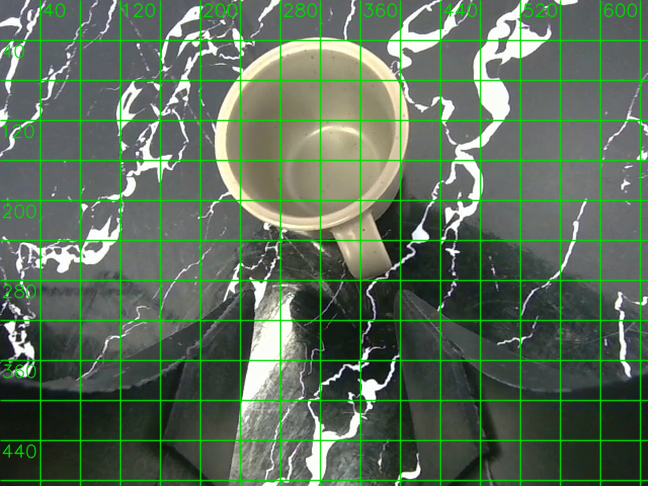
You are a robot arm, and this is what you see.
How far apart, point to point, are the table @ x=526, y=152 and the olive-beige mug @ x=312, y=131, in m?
approximately 0.09 metres
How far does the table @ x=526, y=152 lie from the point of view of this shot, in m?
approximately 0.17 metres
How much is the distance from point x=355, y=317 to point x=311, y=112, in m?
approximately 0.09 metres
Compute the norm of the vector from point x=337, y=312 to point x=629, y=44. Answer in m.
approximately 0.17 metres
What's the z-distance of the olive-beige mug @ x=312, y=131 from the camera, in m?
approximately 0.17 metres
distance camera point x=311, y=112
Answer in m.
approximately 0.16 metres
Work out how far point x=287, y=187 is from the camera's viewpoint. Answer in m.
approximately 0.18 metres
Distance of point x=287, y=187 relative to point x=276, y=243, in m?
approximately 0.03 metres
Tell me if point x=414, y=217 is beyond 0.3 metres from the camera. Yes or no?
no
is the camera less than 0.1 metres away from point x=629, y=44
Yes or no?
no
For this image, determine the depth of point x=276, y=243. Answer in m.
approximately 0.18 metres
